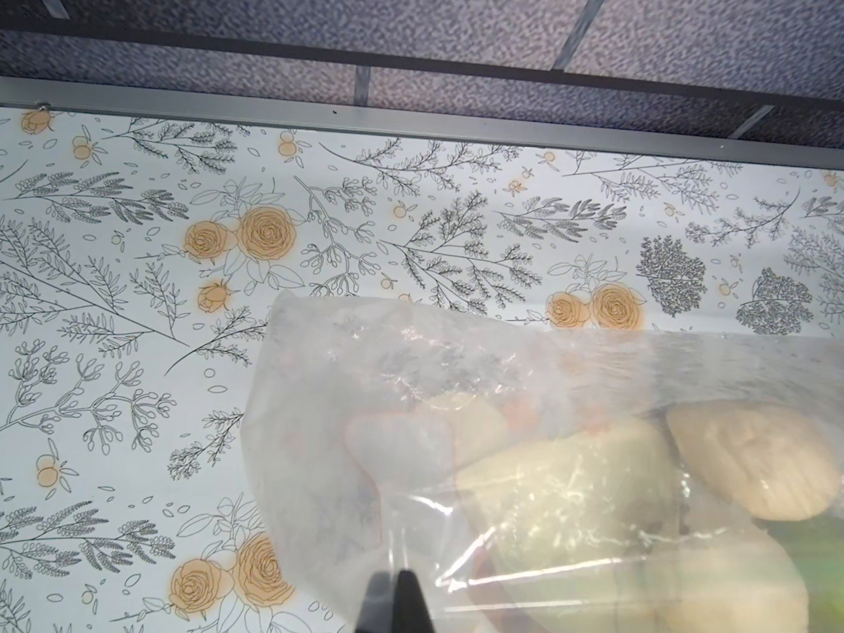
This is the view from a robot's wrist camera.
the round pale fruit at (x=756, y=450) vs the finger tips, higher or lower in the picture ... higher
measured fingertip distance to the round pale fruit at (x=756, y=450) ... 24.5 cm
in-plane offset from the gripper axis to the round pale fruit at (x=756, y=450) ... 19.9 cm to the right, 6.8 cm down
